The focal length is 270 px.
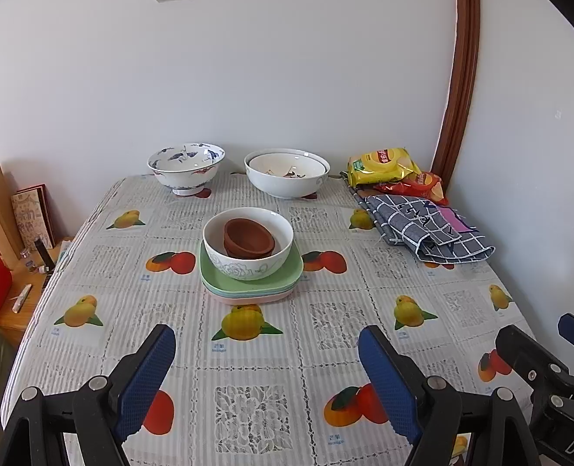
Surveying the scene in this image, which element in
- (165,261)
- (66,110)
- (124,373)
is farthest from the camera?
(66,110)

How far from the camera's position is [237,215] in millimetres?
398

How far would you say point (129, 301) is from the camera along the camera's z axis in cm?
32.5

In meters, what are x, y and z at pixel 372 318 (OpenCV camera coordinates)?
(0.123, 0.119, 0.352)

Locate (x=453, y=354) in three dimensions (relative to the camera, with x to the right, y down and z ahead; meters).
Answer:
(0.246, 0.167, 0.304)

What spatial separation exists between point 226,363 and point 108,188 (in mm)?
658

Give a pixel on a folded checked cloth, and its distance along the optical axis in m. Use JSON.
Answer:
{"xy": [423, 233], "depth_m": 0.431}

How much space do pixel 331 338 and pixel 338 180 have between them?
1.598 ft

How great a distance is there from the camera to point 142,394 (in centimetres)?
7.0

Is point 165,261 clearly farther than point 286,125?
No

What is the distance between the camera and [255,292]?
0.32 metres

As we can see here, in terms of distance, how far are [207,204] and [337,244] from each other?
0.925ft

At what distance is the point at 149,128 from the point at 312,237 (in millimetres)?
504

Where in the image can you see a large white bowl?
[286,178]

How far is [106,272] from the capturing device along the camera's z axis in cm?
36.3

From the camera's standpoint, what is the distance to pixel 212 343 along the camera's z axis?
294mm

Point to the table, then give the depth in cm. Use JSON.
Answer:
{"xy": [263, 410], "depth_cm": 23.5}

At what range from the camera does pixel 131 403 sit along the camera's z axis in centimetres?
6.2

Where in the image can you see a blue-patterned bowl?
(185,168)

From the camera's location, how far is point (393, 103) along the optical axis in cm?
66.4

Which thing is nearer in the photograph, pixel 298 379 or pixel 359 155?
pixel 298 379
